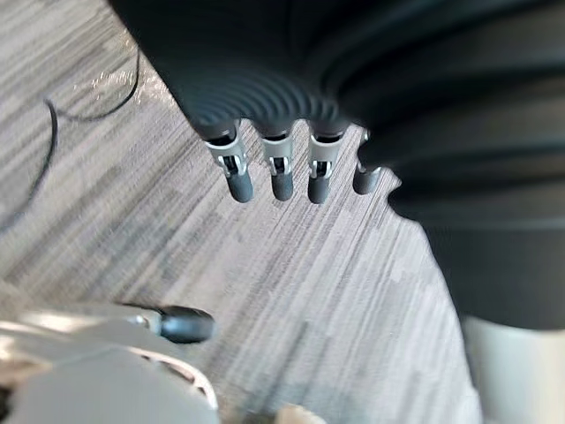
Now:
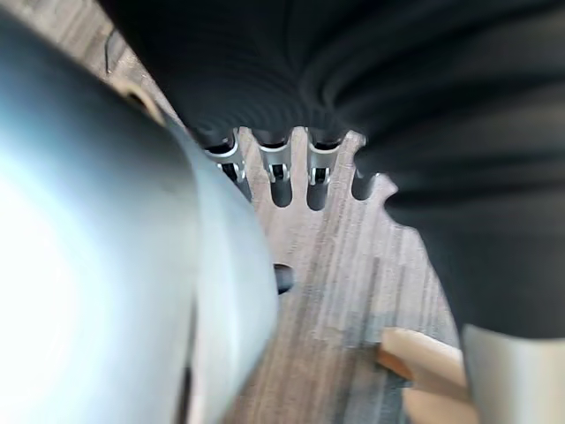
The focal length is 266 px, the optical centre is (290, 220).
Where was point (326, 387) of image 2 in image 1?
out of view
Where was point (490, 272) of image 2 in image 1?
on the gripper
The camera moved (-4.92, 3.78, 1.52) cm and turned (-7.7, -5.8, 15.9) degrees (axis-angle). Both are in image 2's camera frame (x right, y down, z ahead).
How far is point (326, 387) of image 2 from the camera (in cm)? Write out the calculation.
Same point in image 1: out of view, so can't triangulate
Depth by eye ≈ 53.4 cm
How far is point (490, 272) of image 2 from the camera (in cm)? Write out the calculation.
Same point in image 1: it moves with the camera, so can't triangulate
Depth by eye ≈ 6.4 cm
